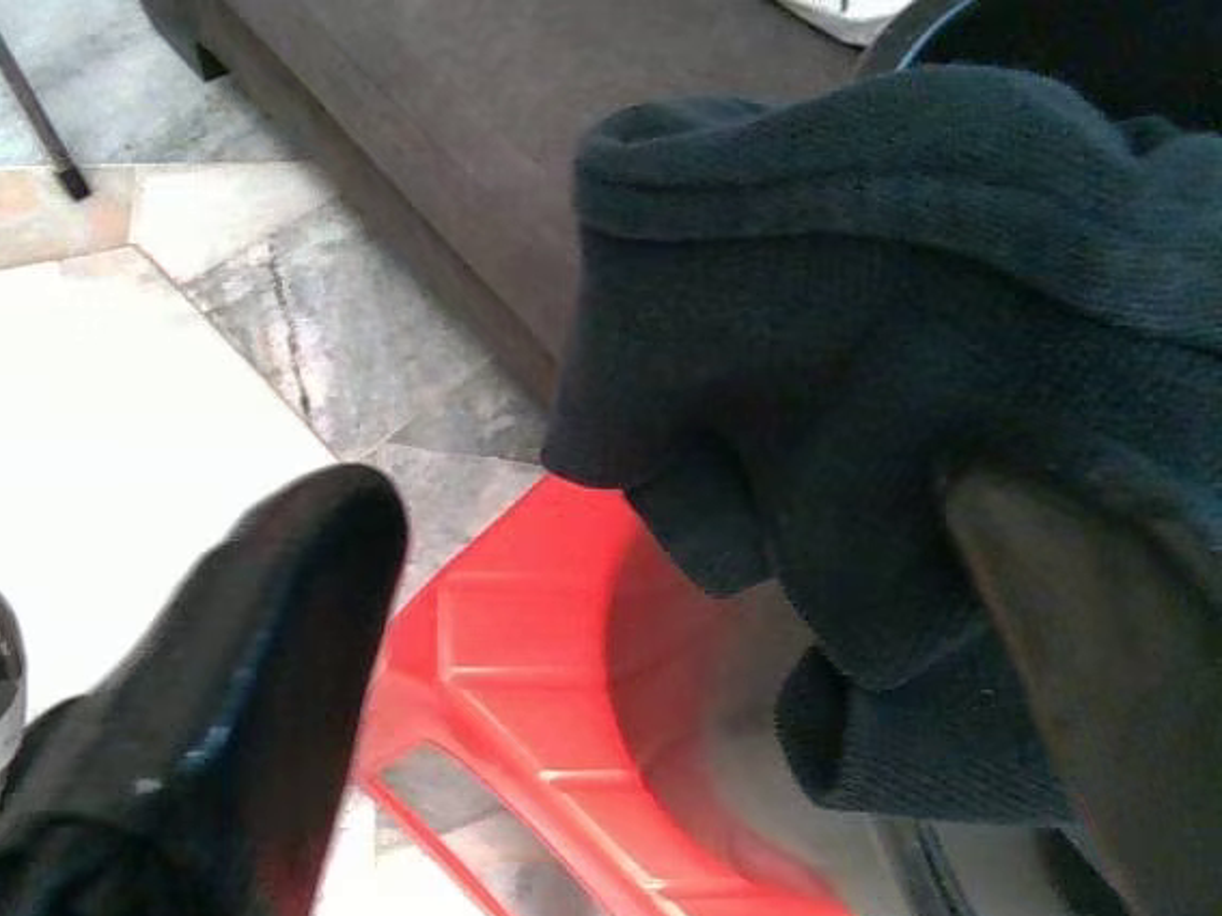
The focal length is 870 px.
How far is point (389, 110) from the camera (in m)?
0.69
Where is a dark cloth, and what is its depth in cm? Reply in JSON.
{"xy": [869, 289], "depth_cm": 10.5}
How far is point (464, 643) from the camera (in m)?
0.42
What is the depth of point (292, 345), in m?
0.95
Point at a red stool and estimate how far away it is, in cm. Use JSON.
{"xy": [496, 753], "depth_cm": 40.3}
